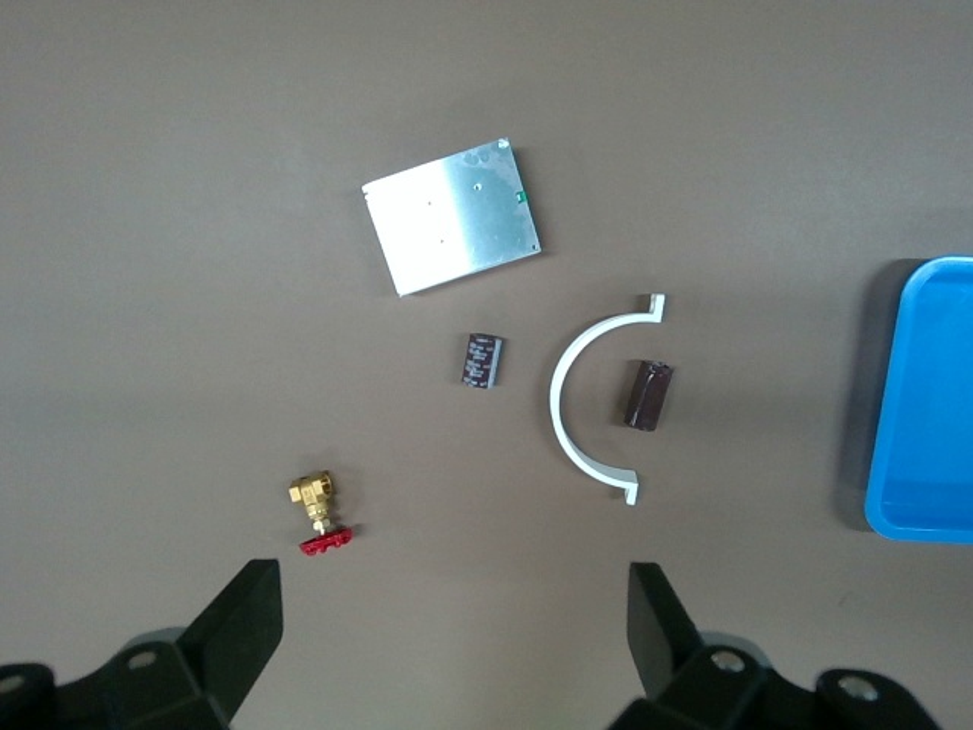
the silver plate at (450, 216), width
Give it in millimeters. Maybe 129 millimeters.
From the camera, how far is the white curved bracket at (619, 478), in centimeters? Roughly 56 centimeters.
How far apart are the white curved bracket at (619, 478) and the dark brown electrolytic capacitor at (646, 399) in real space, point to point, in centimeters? Roughly 8 centimeters.
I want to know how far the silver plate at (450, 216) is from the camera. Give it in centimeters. Roughly 50 centimeters from the viewpoint.
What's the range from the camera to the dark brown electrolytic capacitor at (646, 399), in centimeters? Its depth is about 54 centimeters.
